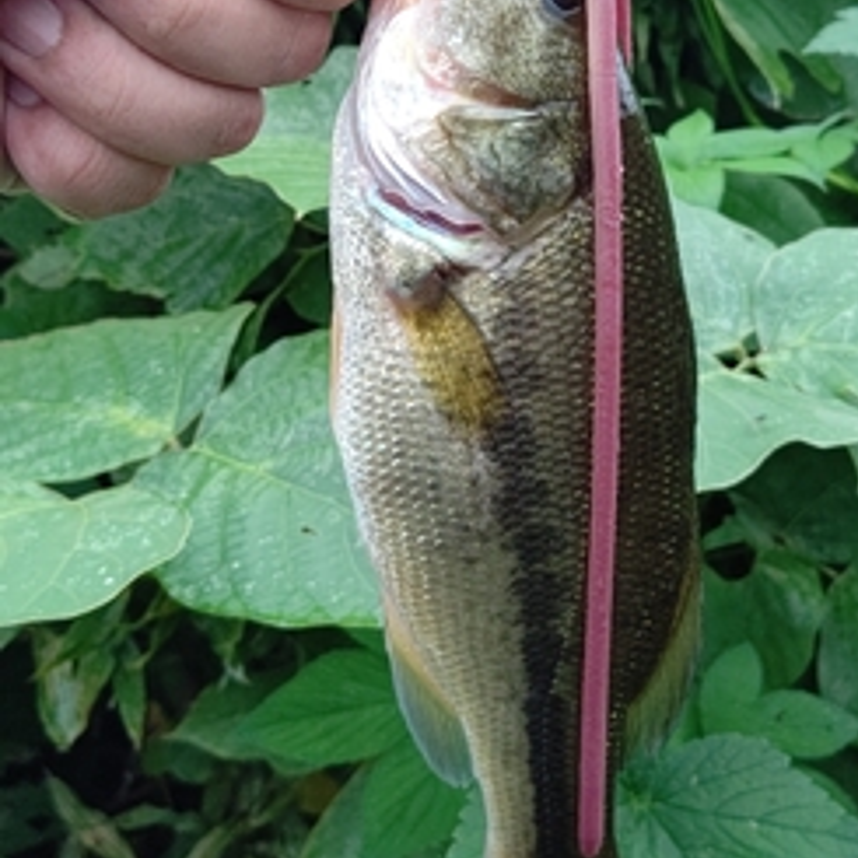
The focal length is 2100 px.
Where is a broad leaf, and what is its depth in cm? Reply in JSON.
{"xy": [267, 499], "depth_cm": 51.8}
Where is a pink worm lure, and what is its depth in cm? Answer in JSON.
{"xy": [607, 344], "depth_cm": 37.8}
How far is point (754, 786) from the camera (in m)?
0.491
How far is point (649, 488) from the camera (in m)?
0.420
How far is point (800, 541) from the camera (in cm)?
62.6
